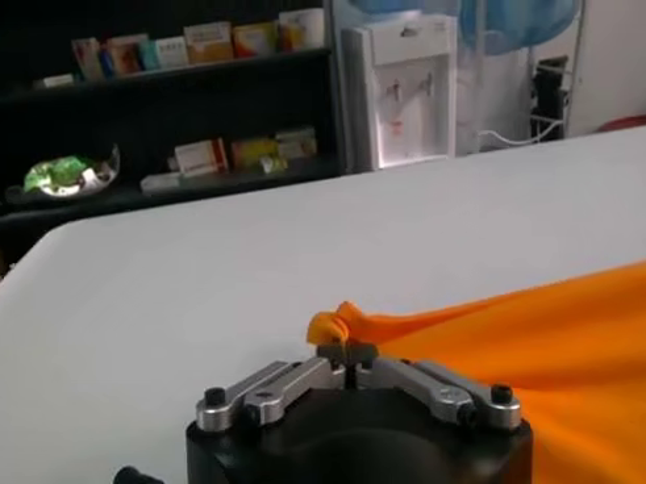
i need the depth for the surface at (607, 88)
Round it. 1.8 m
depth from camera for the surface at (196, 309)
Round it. 0.3 m
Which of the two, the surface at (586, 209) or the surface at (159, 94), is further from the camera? The surface at (159, 94)
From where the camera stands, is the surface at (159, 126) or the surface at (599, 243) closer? The surface at (599, 243)
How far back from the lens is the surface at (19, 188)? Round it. 1.4 m
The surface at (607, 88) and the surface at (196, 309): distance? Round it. 2.1 m
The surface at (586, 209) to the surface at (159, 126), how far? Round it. 1.6 m
